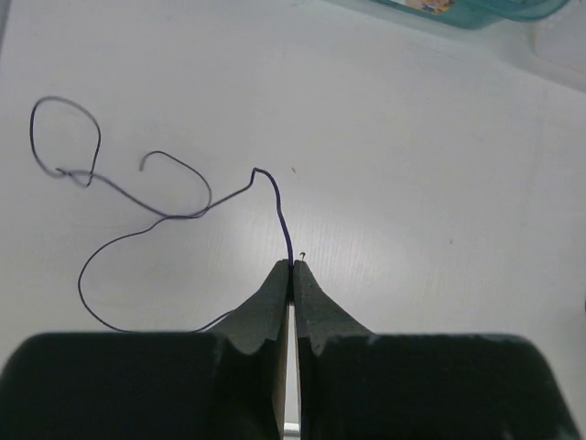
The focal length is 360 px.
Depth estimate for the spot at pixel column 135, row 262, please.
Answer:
14 inches
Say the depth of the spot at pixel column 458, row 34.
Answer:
16 inches
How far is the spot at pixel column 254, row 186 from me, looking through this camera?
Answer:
15 inches
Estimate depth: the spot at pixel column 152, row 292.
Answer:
14 inches
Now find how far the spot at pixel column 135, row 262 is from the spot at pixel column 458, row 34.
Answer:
18 inches
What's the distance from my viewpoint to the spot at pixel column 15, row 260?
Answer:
14 inches
